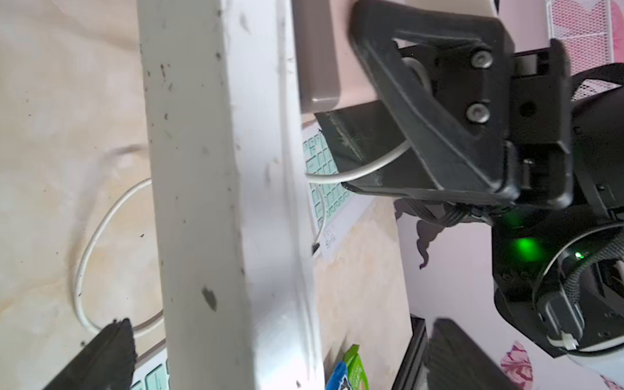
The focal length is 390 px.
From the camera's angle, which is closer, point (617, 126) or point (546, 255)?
point (617, 126)

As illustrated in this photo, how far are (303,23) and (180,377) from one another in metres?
0.10

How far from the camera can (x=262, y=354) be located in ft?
0.30

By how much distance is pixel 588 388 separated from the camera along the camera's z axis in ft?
2.55

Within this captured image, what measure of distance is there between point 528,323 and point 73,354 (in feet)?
0.87

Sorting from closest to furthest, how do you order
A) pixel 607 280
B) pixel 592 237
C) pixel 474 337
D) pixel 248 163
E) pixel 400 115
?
pixel 248 163 < pixel 400 115 < pixel 592 237 < pixel 607 280 < pixel 474 337

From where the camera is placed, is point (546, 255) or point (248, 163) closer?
point (248, 163)

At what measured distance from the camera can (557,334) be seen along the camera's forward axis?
255 millimetres

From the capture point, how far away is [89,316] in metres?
0.23

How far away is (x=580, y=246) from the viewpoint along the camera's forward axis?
0.796 ft

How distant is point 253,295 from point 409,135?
78 millimetres

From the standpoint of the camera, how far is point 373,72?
121mm

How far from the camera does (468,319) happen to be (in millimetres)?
841

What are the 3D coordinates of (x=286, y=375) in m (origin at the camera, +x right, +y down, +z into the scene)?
(-0.007, 0.038, 0.097)

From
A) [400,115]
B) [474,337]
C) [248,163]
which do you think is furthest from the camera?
[474,337]

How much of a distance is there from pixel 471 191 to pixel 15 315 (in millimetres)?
220

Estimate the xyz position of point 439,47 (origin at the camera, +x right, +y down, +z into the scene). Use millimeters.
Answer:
(49, -54, 147)

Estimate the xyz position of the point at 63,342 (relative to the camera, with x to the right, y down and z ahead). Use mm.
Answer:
(-137, 74, 214)

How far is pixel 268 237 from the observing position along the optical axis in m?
0.09

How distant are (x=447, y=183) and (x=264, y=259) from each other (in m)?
0.09

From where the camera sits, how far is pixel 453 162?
14.3 centimetres

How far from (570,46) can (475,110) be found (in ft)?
2.07

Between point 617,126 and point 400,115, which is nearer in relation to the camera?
point 400,115
